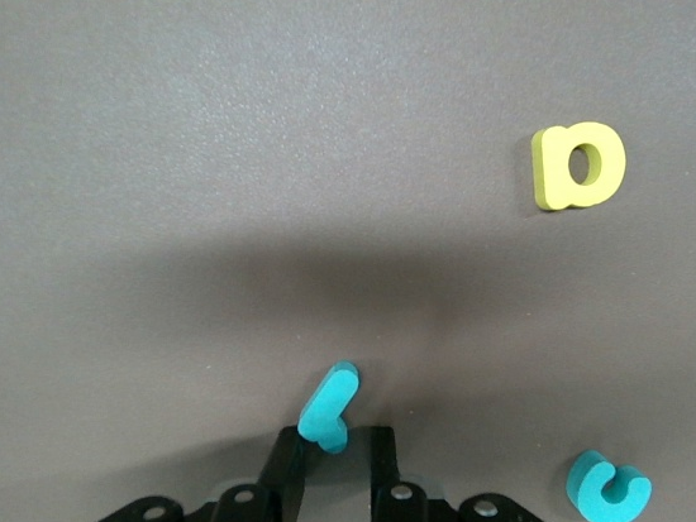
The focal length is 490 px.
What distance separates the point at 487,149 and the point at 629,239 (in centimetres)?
5.4

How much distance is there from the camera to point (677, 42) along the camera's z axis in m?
0.143

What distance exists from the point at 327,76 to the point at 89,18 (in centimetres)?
6.7

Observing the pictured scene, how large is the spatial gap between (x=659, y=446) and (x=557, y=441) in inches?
1.44

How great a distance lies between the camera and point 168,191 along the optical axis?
0.473ft

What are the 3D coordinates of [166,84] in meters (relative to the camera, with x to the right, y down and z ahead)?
(-0.051, -0.050, 0.140)

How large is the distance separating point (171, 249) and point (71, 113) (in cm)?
4.6

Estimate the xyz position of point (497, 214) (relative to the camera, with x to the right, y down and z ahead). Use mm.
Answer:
(46, -14, 148)

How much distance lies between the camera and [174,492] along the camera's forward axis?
15.6 centimetres

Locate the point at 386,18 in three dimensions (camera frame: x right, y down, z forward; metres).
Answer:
(0.011, -0.069, 0.140)

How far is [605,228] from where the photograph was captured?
15.0 cm

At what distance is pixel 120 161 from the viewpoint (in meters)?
0.143

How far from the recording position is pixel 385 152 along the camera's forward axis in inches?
5.71

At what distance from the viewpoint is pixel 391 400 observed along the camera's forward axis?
155 millimetres

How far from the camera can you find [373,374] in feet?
0.504

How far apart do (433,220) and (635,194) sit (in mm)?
65

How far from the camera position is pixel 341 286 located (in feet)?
0.491

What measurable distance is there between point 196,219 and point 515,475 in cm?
13.2
